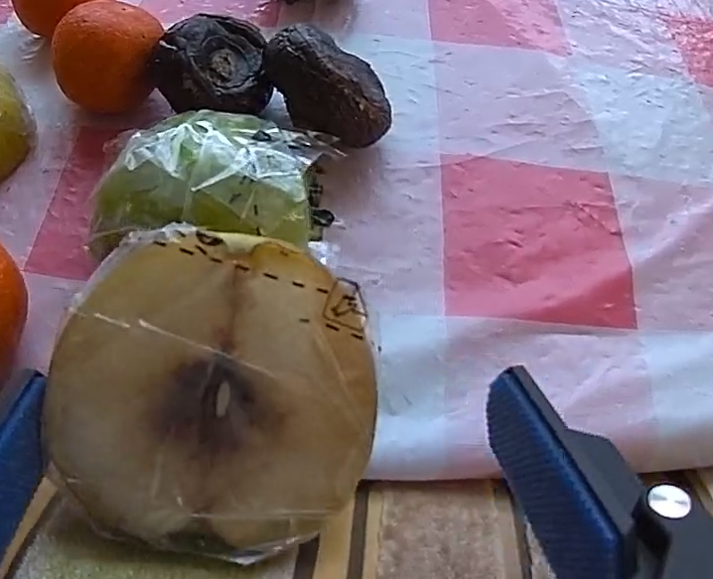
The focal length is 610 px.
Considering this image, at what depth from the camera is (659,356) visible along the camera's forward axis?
0.153 meters

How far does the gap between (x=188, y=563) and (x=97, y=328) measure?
0.052m

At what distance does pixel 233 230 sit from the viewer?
4.93 inches

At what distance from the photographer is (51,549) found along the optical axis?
0.106 m

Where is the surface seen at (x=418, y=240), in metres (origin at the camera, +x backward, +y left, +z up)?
(-0.166, -0.017, 0.013)

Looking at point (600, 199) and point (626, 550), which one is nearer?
point (626, 550)

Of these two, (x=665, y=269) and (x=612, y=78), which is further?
(x=612, y=78)

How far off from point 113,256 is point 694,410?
14.6 centimetres

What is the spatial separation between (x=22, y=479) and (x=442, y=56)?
0.186 metres

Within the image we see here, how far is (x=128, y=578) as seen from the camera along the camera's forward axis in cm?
10.7

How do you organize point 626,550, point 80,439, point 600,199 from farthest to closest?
point 600,199 > point 80,439 > point 626,550

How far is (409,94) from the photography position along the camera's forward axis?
0.635ft

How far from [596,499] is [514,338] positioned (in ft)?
0.246

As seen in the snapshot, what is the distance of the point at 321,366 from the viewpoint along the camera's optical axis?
10.8 cm

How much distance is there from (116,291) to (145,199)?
0.032 m

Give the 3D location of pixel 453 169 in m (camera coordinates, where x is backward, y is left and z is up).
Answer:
(-0.179, -0.029, 0.035)

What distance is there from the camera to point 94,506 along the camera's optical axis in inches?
4.01

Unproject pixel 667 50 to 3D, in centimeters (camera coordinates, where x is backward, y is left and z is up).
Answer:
(-22.3, -13.7, 9.6)

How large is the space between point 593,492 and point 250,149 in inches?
3.83

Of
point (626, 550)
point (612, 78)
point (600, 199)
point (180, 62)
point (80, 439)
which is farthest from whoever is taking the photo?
point (612, 78)

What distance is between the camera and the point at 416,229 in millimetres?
167

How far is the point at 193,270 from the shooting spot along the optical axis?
0.103 m

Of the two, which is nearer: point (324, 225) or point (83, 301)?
point (83, 301)
